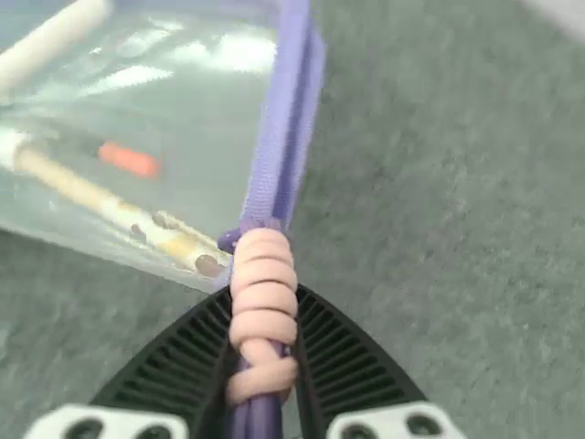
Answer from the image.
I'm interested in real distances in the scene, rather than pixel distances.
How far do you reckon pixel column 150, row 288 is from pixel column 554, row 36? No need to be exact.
42cm
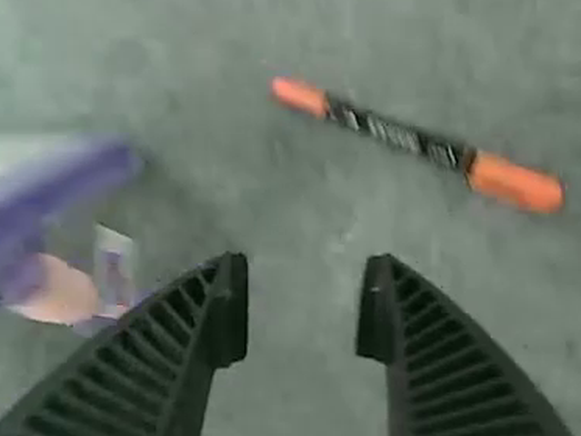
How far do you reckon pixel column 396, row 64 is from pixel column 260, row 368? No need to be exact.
16cm
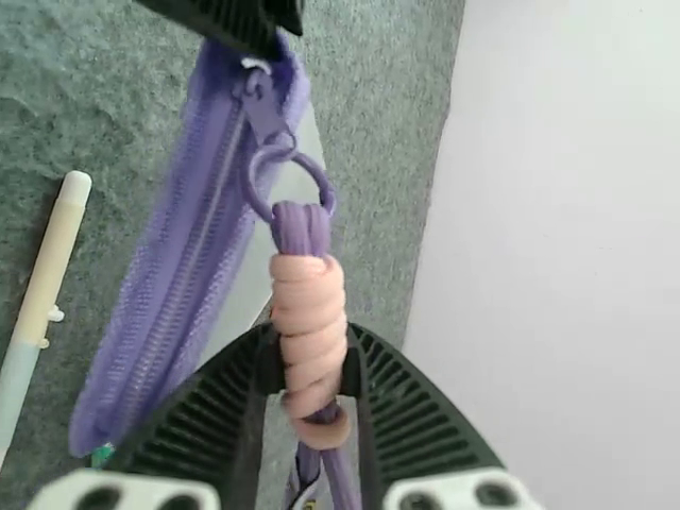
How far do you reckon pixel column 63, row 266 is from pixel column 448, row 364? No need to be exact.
38cm
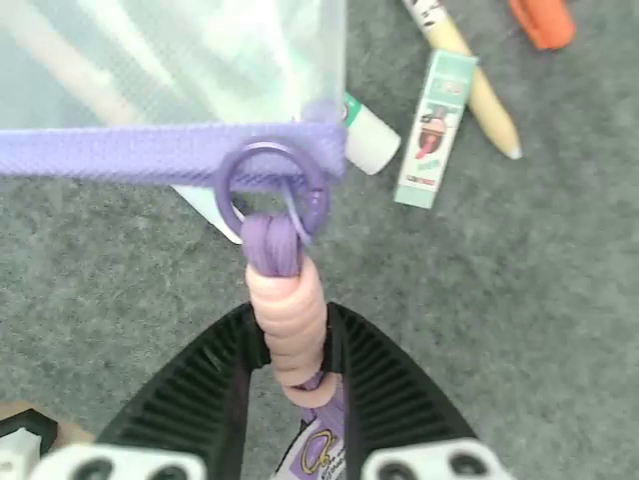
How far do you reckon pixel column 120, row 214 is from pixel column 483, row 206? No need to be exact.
16cm
